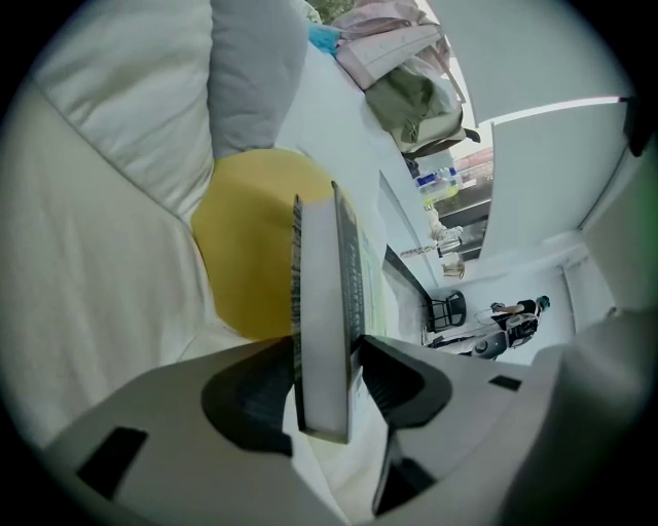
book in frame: 1.
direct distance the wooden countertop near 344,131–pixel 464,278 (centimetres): No wooden countertop in view.
